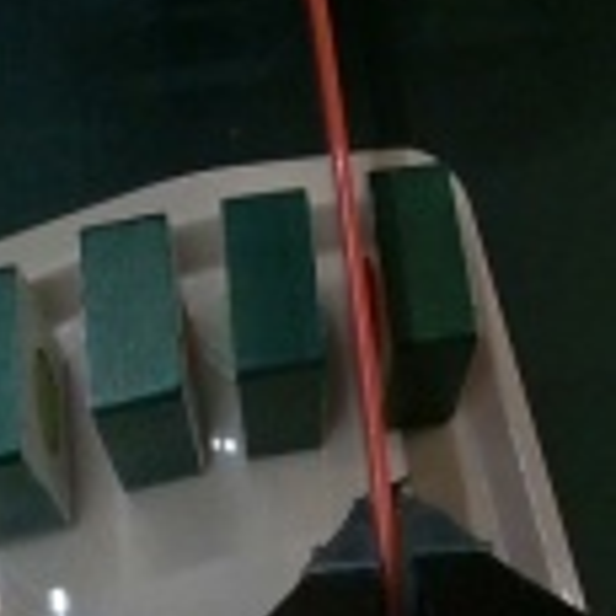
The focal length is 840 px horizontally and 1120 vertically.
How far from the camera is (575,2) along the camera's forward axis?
12.73 inches

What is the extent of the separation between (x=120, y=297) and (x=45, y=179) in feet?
0.287

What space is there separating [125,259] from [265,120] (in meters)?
0.092

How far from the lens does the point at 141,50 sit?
0.312m

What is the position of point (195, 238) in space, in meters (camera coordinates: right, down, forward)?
(-0.034, -0.016, 0.263)

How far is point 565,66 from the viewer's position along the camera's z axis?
0.312 meters

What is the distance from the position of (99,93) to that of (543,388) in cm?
17.1

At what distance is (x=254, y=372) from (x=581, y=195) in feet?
0.461

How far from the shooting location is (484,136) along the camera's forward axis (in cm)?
30.1

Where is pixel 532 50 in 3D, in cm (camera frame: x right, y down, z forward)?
(8.5, -7.2, 31.5)

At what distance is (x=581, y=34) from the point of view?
31.8 cm

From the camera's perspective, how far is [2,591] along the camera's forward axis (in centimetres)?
24.1

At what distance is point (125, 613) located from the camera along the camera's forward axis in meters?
0.239

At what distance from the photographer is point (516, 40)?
31.7 centimetres

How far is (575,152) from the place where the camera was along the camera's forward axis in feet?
0.978

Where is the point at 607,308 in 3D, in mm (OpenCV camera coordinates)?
(101, 0, 276)

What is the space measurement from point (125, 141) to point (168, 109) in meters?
0.017

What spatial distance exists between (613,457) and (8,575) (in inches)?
7.22
